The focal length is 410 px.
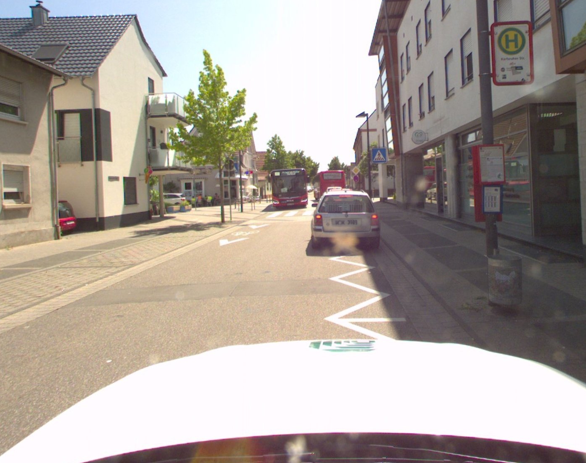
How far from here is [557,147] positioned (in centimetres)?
908

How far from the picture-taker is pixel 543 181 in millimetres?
8707

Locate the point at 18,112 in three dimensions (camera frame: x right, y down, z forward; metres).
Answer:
(-8.93, -3.96, 14.13)

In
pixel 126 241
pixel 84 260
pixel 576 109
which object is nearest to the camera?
pixel 576 109

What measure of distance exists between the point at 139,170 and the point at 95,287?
16130mm

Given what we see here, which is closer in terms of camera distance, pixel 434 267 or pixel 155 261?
pixel 434 267

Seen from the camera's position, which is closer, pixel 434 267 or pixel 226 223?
pixel 434 267

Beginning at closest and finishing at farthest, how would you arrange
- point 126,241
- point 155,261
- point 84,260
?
point 155,261 < point 84,260 < point 126,241

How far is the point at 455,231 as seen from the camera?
11543 millimetres

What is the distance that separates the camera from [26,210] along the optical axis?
569 inches

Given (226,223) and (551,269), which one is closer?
(551,269)

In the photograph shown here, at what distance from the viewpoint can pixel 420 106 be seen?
17.5 meters

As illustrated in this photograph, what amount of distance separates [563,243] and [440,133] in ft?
25.0

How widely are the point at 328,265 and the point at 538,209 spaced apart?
16.8 feet

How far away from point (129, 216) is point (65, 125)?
505 centimetres

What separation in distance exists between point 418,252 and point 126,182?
16.7 m

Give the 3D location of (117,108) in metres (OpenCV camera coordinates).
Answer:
(-8.36, -5.99, 20.27)

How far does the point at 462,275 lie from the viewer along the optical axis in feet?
21.3

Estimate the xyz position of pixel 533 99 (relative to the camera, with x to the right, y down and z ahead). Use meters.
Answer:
(5.30, -2.85, 8.14)

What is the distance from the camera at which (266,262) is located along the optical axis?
862cm

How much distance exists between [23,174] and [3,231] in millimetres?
2066

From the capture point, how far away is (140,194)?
73.9ft

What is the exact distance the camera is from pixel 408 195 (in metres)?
22.6
